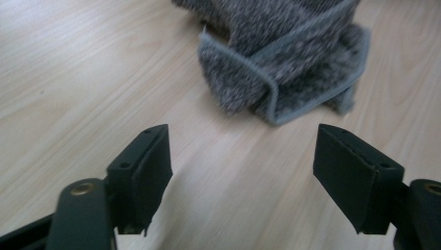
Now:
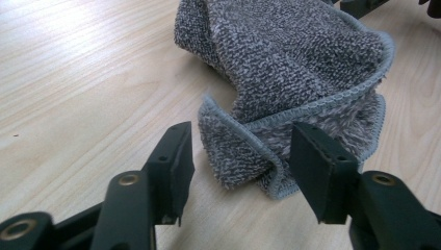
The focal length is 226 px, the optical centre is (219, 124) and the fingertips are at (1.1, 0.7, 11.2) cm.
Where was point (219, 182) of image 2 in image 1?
[223, 110]
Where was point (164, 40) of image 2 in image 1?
[161, 7]
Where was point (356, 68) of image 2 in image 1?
out of view
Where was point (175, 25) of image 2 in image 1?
out of view
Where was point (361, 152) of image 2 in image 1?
[348, 75]
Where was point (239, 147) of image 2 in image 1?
[237, 74]
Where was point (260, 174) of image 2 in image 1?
[258, 99]
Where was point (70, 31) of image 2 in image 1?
[76, 7]
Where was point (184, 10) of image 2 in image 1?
out of view
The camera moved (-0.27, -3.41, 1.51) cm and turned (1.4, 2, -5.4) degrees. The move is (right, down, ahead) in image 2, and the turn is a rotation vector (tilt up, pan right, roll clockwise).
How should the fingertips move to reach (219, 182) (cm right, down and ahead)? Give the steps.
Match in image 1: (223, 110)
Lens distortion: small
With the camera's turn undone = (223, 110) rotated by (-1.4, -2, 5.4) degrees = (216, 116)
Shift in y = 116 - 182 = -66 px
Pixels from centre = 116 - 124 = -8 px
Depth = (focal length · move down - pixels from centre · move ahead) / shift = (226 · (-3.41) - (-8) · 1.51) / (-66) = (-770.66 - (-12.08)) / (-66) = -758.58 / (-66) = 11.5 cm
Right of the camera = (x - centre x) · depth / focal length = (219 - 219) · 11.5 / 226 = 0.0 cm
Down from the camera = (y - centre y) · depth / focal length = (182 - 124) · 11.5 / 226 = 3.0 cm
From the fingertips = (right, down, depth) - fingertips = (0.0, 3.0, 11.5) - (1.1, 0.7, 11.2) = (-1.1, 2.3, 0.3) cm
Between the fingers? no
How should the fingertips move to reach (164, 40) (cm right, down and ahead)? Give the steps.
Match in image 1: (161, 7)
Lens distortion: small
With the camera's turn undone = (161, 7) rotated by (-1.4, -2, 5.4) degrees = (164, 8)
Shift in y = 8 - 40 = -32 px
Pixels from centre = 8 - 124 = -116 px
Depth = (focal length · move down - pixels from centre · move ahead) / shift = (226 · (-3.41) - (-116) · 1.51) / (-32) = (-770.66 - (-175.16)) / (-32) = -595.5 / (-32) = 18.6 cm
Right of the camera = (x - centre x) · depth / focal length = (164 - 219) · 18.6 / 226 = -4.5 cm
Down from the camera = (y - centre y) · depth / focal length = (40 - 124) · 18.6 / 226 = -6.9 cm
From the fingertips = (right, down, depth) - fingertips = (-4.5, -6.9, 18.6) - (1.1, 0.7, 11.2) = (-5.6, -7.6, 7.4) cm
Between the fingers? no
